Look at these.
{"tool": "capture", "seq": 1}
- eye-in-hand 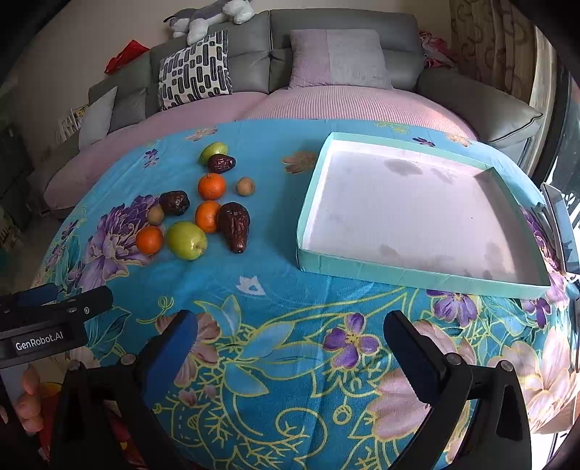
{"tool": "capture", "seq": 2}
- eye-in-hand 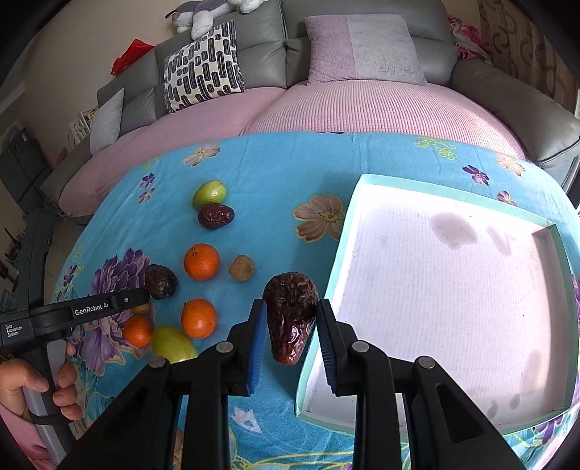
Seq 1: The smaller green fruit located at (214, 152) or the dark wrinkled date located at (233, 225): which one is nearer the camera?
It's the dark wrinkled date.

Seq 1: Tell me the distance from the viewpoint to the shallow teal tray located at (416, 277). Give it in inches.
The camera is 6.2 inches from the shallow teal tray located at (416, 277).

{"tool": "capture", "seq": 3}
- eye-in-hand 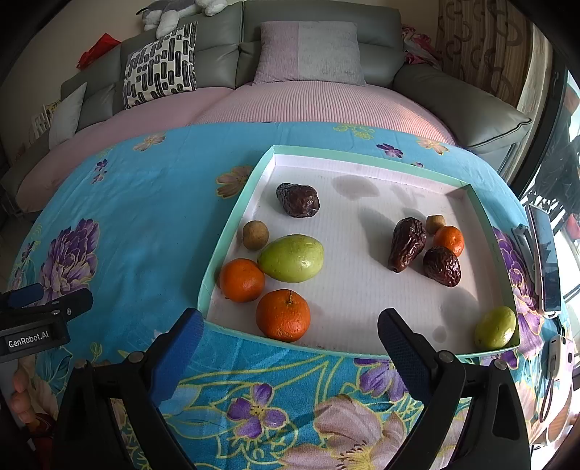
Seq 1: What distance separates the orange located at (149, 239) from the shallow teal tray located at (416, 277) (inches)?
Estimated: 10.6 inches.

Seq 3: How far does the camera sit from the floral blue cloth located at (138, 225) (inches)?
9.3 inches.

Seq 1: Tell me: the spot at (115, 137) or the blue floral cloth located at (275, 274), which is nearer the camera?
That's the blue floral cloth located at (275, 274).

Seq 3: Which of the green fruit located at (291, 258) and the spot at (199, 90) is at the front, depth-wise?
The green fruit located at (291, 258), I think.

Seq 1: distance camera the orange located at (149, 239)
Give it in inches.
Roughly 8.5 inches.

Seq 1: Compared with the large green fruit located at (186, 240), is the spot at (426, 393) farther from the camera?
nope

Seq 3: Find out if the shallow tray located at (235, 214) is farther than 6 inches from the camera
yep

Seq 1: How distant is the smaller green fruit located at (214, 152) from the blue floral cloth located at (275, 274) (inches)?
About 10.1 inches apart.

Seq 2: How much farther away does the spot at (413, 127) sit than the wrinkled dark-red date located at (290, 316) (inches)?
That's about 8.5 inches.

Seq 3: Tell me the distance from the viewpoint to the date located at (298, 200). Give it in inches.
8.1 inches from the camera.

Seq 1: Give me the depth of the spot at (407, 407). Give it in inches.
About 4.2 inches.

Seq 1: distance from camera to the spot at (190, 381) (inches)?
Maybe 5.4 inches.

